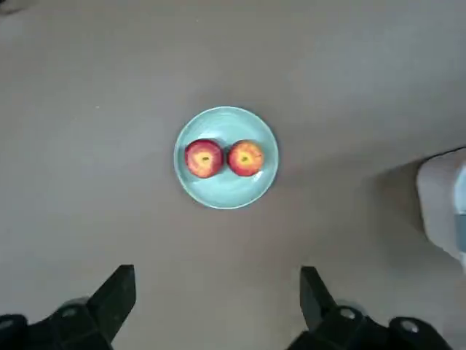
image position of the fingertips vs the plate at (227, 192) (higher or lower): lower
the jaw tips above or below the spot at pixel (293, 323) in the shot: above
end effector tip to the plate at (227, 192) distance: 0.417m
